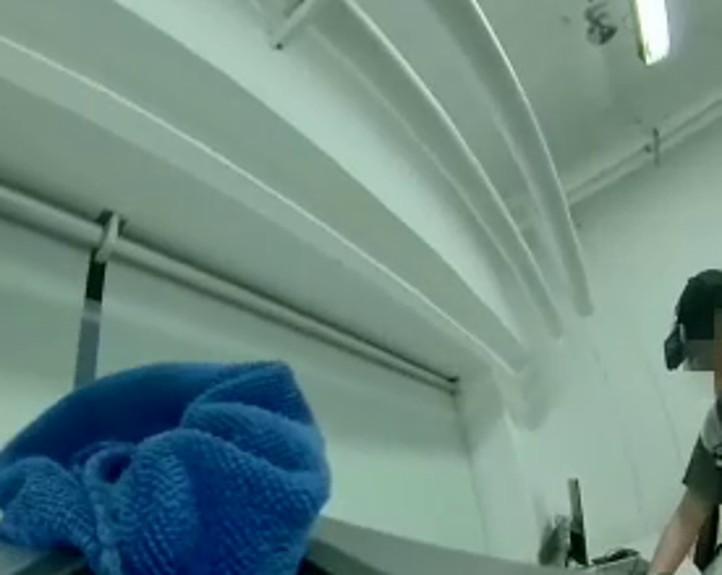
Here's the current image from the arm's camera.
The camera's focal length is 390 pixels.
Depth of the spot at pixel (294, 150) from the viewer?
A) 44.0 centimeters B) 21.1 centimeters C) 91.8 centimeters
C)
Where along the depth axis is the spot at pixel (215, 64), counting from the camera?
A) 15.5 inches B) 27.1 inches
B)
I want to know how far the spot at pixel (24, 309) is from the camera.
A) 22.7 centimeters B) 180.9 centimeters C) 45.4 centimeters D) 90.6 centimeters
C)
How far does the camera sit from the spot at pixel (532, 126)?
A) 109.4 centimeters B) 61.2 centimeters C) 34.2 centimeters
A)
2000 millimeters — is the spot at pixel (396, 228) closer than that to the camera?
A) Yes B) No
A)
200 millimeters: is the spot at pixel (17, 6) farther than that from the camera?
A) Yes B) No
A)
